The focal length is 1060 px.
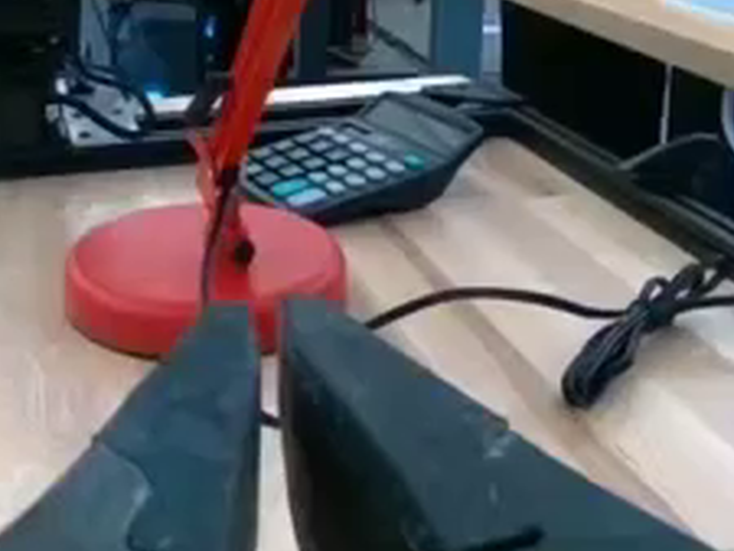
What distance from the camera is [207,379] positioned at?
86 mm

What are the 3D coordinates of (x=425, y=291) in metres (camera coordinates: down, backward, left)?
(0.007, -0.569, -0.028)

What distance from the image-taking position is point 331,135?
2.377ft

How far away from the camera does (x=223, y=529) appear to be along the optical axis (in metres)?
0.064

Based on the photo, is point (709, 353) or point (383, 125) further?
point (383, 125)

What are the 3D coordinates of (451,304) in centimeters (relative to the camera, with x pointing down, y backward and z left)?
(1.4, -55.7, -4.0)

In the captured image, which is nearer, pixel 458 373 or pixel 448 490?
pixel 448 490

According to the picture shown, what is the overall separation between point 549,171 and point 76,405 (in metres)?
0.403

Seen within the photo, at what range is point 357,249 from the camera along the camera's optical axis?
61.9 centimetres

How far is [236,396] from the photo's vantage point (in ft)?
0.269

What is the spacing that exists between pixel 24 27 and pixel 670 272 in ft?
1.359

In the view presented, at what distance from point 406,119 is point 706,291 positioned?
0.831ft

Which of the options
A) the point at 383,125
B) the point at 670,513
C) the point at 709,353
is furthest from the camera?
the point at 383,125

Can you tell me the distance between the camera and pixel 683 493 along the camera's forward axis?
1.376ft

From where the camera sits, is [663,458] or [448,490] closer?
[448,490]

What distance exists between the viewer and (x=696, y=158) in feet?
2.249

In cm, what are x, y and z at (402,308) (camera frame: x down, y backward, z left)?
(1.5, -53.7, -1.5)

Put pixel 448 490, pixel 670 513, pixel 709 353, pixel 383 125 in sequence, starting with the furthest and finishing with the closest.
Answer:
pixel 383 125, pixel 709 353, pixel 670 513, pixel 448 490

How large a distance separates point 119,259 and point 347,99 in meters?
0.371

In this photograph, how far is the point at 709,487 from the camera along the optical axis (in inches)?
16.63

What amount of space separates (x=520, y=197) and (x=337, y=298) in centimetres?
20.9

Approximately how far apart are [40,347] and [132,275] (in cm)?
5.8

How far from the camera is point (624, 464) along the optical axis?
1.425ft
